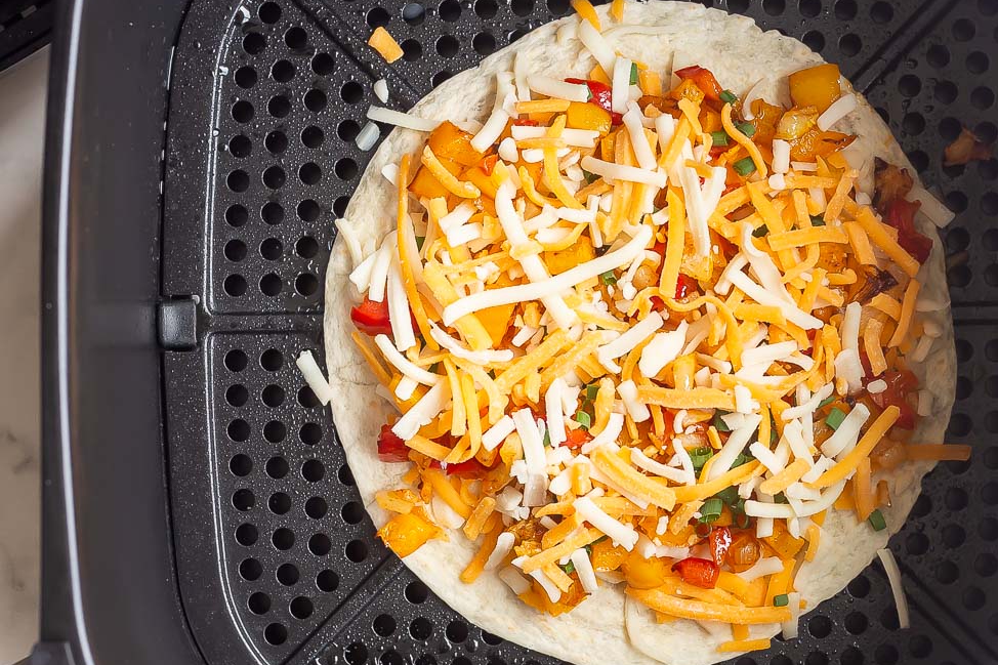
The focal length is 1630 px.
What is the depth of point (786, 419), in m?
0.369
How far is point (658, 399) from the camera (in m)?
0.362
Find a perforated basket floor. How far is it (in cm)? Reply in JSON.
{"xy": [465, 5], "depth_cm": 38.4}
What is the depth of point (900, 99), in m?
0.383
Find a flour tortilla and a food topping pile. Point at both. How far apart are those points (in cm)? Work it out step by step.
Flour tortilla: pixel (369, 406), depth ~ 38.0 cm
Food topping pile: pixel (650, 337), depth ~ 36.6 cm
Gap across the image ~ 6.7 cm
Depth gap = 38.0 - 36.6 = 1.4 cm
Total distance = sqrt(gap across the image**2 + depth gap**2) = sqrt(6.7**2 + 1.4**2) = 6.8 cm
